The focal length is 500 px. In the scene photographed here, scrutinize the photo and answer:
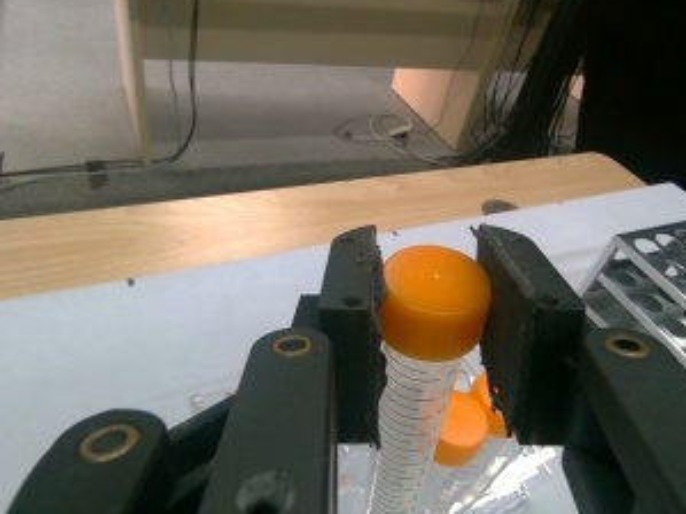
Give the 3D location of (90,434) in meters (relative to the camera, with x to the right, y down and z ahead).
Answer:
(-0.030, 0.021, 0.060)

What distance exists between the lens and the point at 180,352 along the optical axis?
0.29 meters

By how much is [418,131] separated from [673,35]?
1.03m

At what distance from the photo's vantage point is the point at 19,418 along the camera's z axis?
250mm

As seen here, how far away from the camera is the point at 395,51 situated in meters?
1.58

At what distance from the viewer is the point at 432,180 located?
52.0 cm

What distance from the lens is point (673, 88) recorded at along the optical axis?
112.4cm

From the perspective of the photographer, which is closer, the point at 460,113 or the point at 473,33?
the point at 473,33

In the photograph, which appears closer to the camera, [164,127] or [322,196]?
[322,196]

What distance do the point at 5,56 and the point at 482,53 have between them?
1.76 meters

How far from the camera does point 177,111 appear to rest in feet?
5.54

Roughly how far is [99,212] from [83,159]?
1314 mm

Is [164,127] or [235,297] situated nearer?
[235,297]

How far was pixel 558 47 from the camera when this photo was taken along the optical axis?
1336 mm

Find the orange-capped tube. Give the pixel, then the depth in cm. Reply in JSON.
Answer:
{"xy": [430, 331], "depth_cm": 9.3}

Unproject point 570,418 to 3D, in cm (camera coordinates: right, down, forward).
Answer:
(3.6, 2.6, 7.6)

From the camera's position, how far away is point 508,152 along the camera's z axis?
1558 millimetres

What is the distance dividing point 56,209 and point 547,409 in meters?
1.51
